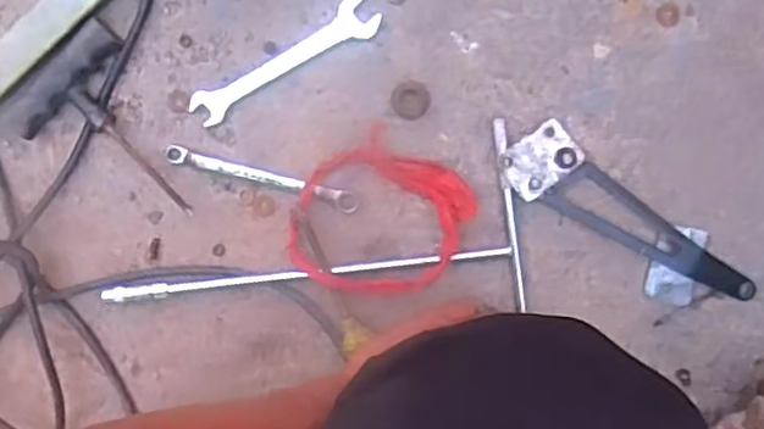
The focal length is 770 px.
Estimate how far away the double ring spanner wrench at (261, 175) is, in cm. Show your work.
Edge pixels: (164, 151), (358, 205)
Actual span across the line of sight ~ 14.0 cm
Apparent span = sqrt((358 - 164)**2 + (205 - 151)**2) = 201 px
Distance = focal length * actual span / apparent span = 770 * 14.0 / 201 = 53.6 cm
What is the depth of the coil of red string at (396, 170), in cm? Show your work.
Edge pixels: (422, 159), (338, 290)
Actual span across the line of sight ~ 10.7 cm
Apparent span = sqrt((422 - 338)**2 + (290 - 159)**2) = 156 px
Distance = focal length * actual span / apparent span = 770 * 10.7 / 156 = 52.8 cm
